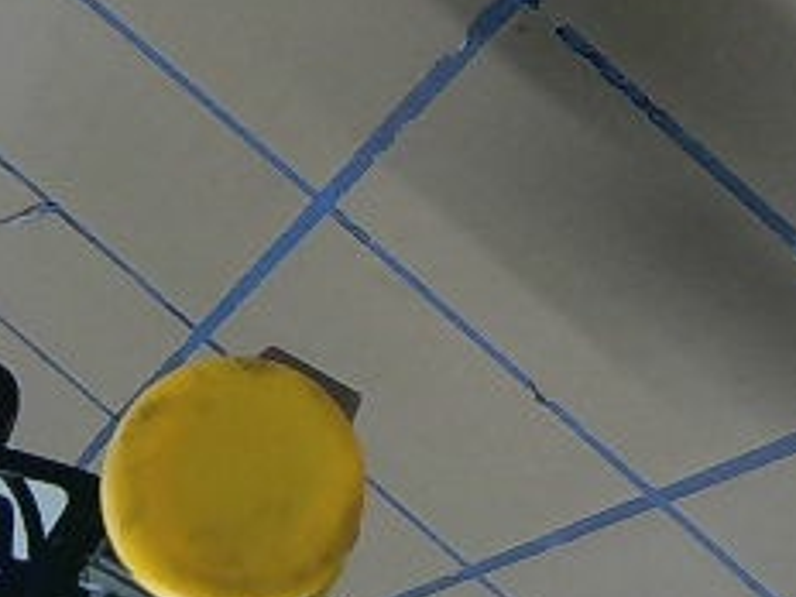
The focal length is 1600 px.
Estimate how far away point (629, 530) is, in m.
0.90
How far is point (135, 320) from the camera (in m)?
1.09
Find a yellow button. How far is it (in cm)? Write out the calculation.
Position in the image: (231, 485)
Opposite edges: (101, 488), (361, 488)
Span in the image = 361 − 101 = 260 px
Physical span ≈ 5.3 cm
Distance from the camera = focal length × physical span / span in the image = 1600 × 5.3 / 260 = 32.6 cm
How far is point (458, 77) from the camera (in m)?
0.71
